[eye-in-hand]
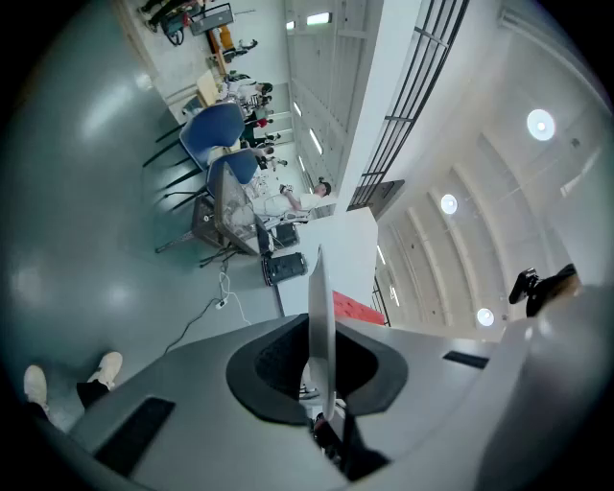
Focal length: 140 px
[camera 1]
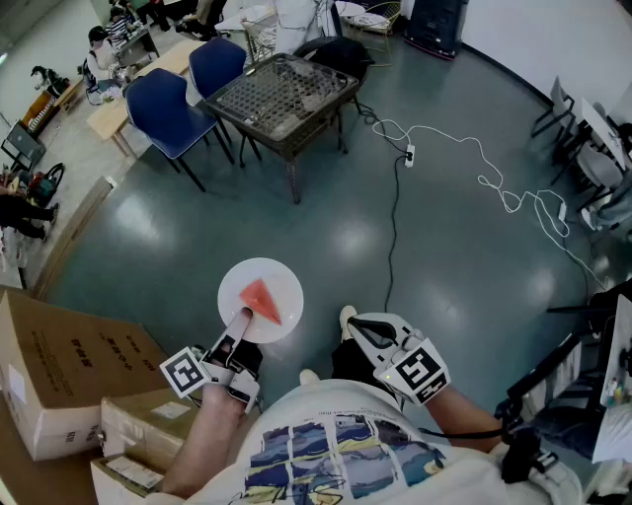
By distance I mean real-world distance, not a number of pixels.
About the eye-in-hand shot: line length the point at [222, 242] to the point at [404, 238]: 7.72 m
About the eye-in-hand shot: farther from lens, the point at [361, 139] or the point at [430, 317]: the point at [430, 317]
